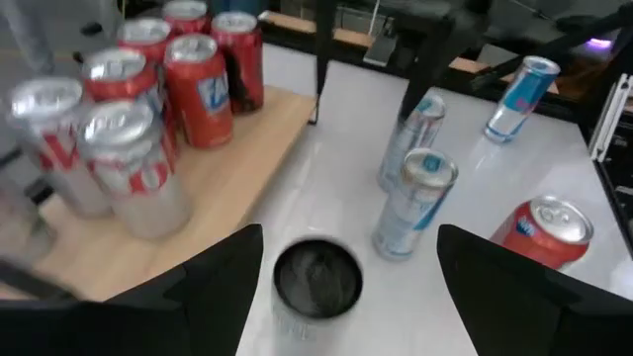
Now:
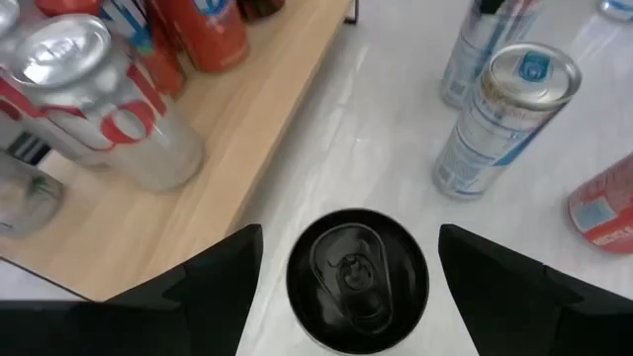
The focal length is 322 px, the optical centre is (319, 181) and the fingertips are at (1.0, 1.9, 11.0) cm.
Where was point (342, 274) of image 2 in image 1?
[310, 273]
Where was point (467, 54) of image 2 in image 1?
[395, 154]
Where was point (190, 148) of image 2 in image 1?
[183, 204]
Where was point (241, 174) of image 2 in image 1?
[221, 228]
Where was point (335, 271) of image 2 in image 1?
[306, 271]
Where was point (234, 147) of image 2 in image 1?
[217, 207]
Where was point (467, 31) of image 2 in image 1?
[394, 138]
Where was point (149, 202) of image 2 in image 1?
[139, 247]
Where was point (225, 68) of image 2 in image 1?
[212, 146]
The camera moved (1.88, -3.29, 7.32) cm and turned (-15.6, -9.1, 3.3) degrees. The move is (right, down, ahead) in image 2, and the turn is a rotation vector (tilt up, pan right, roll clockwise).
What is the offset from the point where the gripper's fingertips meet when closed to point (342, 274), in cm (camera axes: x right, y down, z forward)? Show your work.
Match in image 1: (310, 273)
Lens distortion: small
With the camera's turn undone = (310, 273) rotated by (15.6, 9.1, -3.3) degrees = (364, 182)
Disparity in y = 182 − 274 = -92 px
Pixels from centre = 182 − 181 = 1 px
Depth = (focal length × move down − pixels from centre × move ahead) / disparity = (322 × (-3.29) − 1 × 7.32) / (-92) = (-1059.38 − 7.32) / (-92) = -1066.7 / (-92) = 11.6 cm
Right of the camera = (x − centre x) × depth / focal length = (342 − 319) × 11.6 / 322 = 0.8 cm
Down from the camera = (y − centre y) × depth / focal length = (274 − 181) × 11.6 / 322 = 3.4 cm
From the fingertips = (right, down, depth) − fingertips = (0.8, 3.4, 11.6) − (1.0, 1.9, 11.0) = (-0.2, 1.5, 0.6) cm
Between the fingers? maybe
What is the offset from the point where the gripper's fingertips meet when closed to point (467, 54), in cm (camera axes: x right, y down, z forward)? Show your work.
Match in image 1: (395, 154)
Lens distortion: small
With the camera's turn undone = (395, 154) rotated by (15.6, 9.1, -3.3) degrees = (454, 50)
Disparity in x = 454 − 467 = -13 px
Pixels from centre = 454 − 319 = 135 px
Depth = (focal length × move right − pixels from centre × move ahead) / disparity = (322 × 1.88 − 135 × 7.32) / (-13) = (605.36 − 988.2) / (-13) = -382.84 / (-13) = 29.4 cm
Right of the camera ≈ 13.7 cm
Down from the camera ≈ -11.8 cm
From the fingertips = (right, down, depth) − fingertips = (13.7, -11.8, 29.4) − (1.0, 1.9, 11.0) = (12.7, -13.7, 18.4) cm
Between the fingers? no
